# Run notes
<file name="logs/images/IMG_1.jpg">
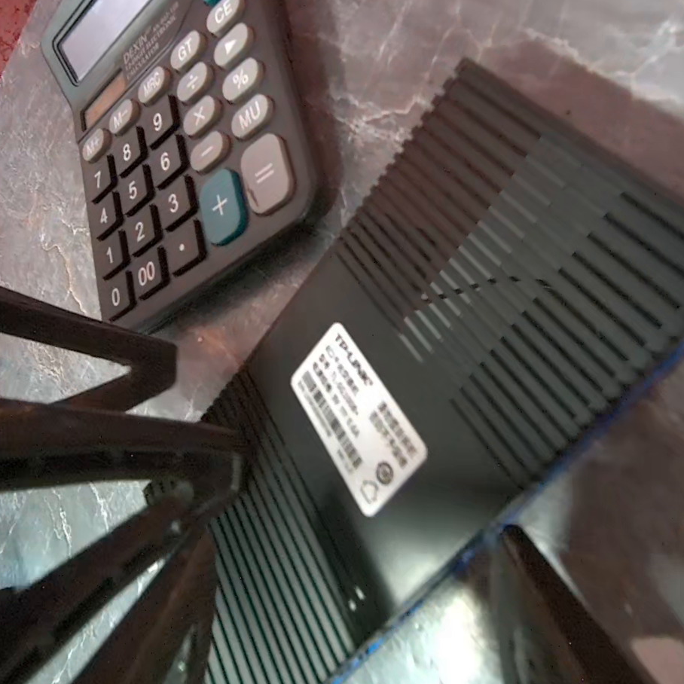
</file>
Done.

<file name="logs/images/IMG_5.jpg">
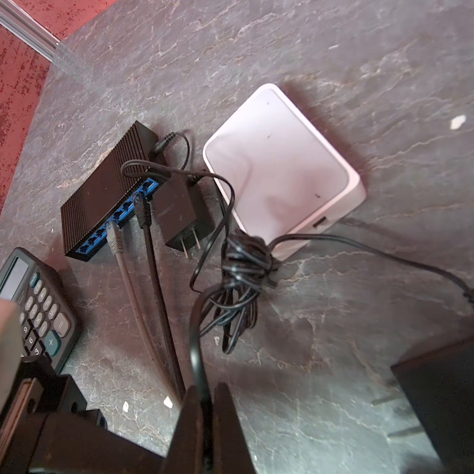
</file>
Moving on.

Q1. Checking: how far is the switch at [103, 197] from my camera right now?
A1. 11.7 inches

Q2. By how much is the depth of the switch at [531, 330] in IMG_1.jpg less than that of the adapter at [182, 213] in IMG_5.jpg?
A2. 5.2 inches

